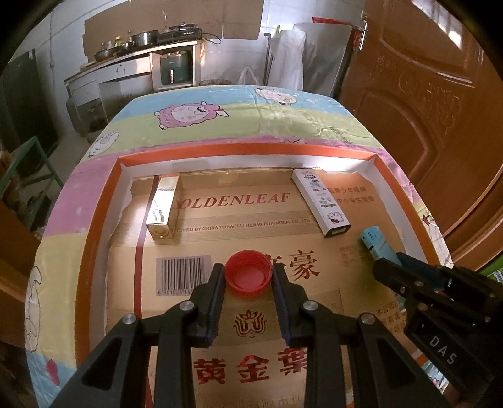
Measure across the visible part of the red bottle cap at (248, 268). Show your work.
Real size ≈ 3.0 cm
Edge pixels: (248, 250), (248, 297)
Size in the image = 297 − 250 = 47 px
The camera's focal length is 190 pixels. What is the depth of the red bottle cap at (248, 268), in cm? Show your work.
Distance from the camera = focal length × real size ÷ size in the image = 190 × 3.0 ÷ 47 = 12.1 cm
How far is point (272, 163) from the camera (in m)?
0.19
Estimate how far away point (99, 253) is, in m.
0.12
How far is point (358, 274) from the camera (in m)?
0.14
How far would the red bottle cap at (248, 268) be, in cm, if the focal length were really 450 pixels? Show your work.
Distance from the camera = focal length × real size ÷ size in the image = 450 × 3.0 ÷ 47 = 28.7 cm
